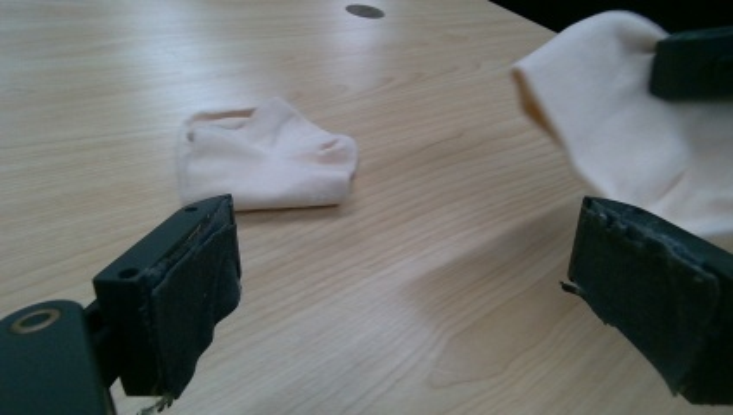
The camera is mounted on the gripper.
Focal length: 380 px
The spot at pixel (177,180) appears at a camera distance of 0.21m.
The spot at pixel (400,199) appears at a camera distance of 0.22m.
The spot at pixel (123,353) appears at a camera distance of 0.06m.
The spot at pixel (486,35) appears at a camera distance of 0.47m.
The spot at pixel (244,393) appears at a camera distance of 0.14m.
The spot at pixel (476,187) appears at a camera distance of 0.24m.
